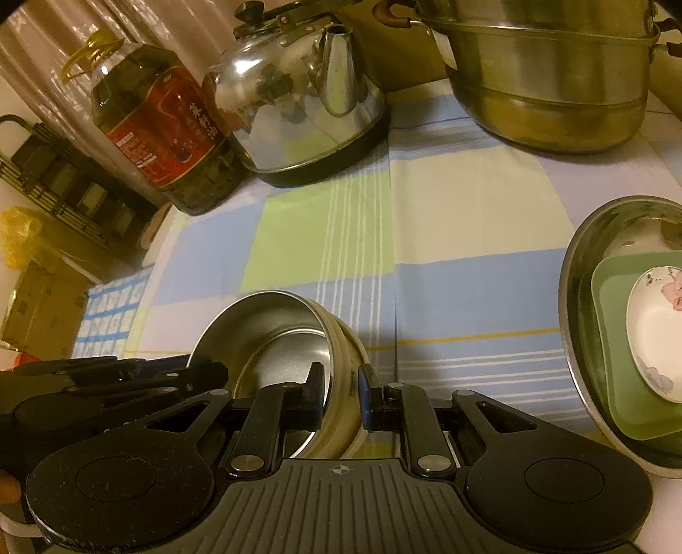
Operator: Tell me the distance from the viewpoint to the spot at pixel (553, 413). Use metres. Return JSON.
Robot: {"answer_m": 0.165}
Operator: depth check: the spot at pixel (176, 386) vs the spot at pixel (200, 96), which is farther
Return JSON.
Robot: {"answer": "spot at pixel (200, 96)"}
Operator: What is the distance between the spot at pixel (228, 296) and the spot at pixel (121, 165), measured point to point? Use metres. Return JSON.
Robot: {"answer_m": 1.936}
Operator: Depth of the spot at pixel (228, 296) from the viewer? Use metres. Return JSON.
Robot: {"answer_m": 0.348}
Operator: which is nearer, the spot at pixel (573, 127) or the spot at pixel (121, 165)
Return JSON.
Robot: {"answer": "spot at pixel (573, 127)"}
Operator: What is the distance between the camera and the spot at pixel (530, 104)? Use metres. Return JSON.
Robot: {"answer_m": 0.214}
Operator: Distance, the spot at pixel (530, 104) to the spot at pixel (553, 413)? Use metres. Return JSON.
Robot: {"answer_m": 0.260}
